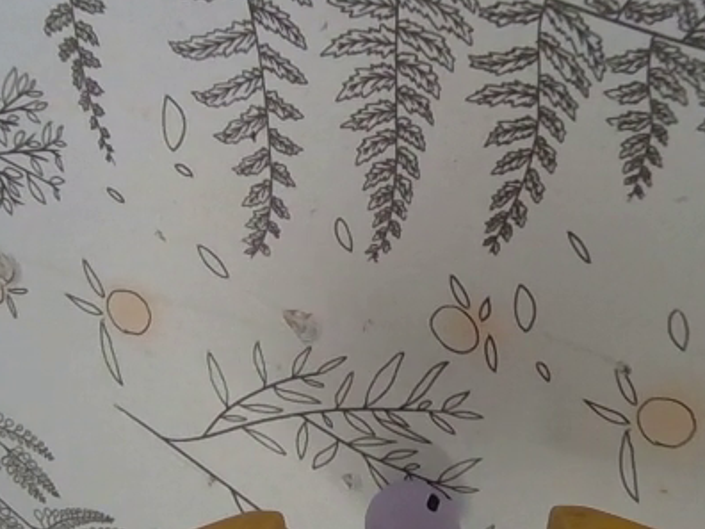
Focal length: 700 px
What is the direct line distance between the spot at (x=257, y=300) and the leaf-printed tablecloth at pixel (x=374, y=130)?

3.4 cm.

What is the direct line distance between the spot at (x=666, y=355) and the spot at (x=143, y=259)?

8.4 cm.

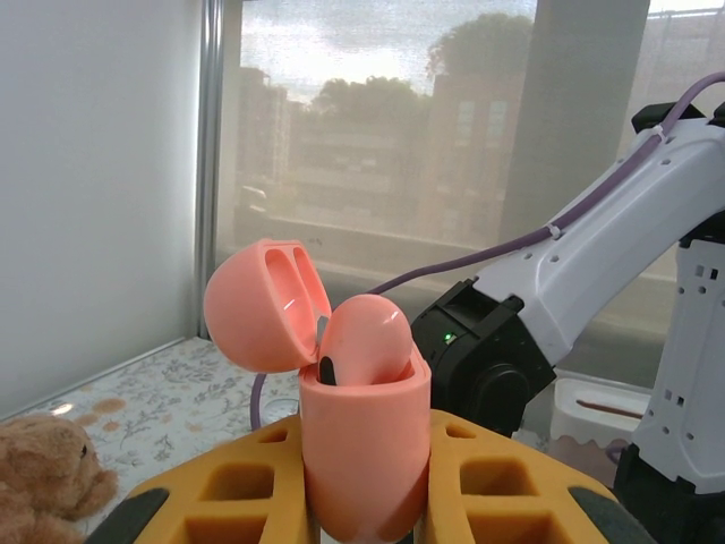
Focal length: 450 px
What is the direct line distance between the lid at pixel (x=270, y=304) and the spot at (x=625, y=457)?

44.7 cm.

What is the direct line distance between the spot at (x=50, y=396) and the pink charging case at pixel (x=363, y=442)?

75.0 cm.

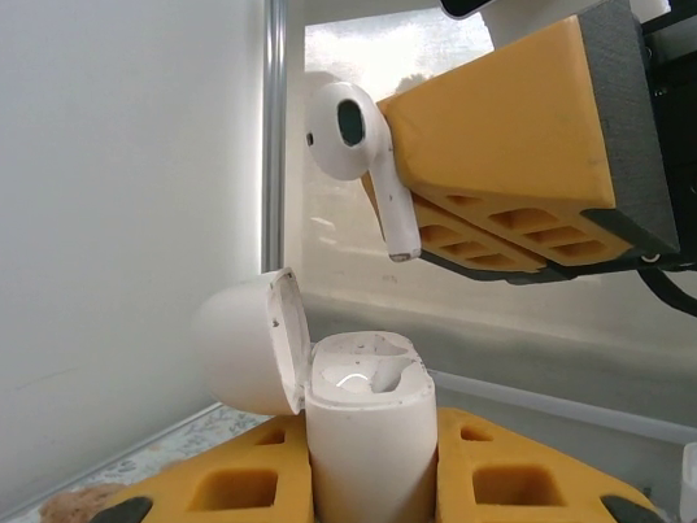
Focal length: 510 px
What is the direct line distance between the open charging case at pixel (x=367, y=457) and the earbud at pixel (x=348, y=133)?

4.7 cm.

What is the direct line distance between the spot at (x=99, y=405) and the spot at (x=275, y=347)?

78.0 cm.

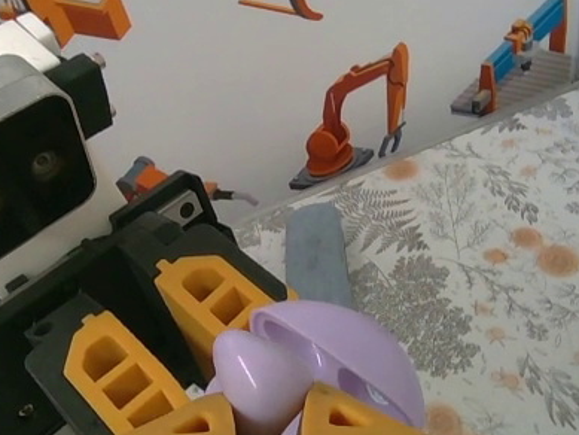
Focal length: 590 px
What is the direct line distance between the earbud at pixel (x=279, y=368) and the spot at (x=408, y=82)?

73.0 cm.

What is the direct line distance between the open case at pixel (x=360, y=368) and the spot at (x=259, y=11)?

59.0 cm.

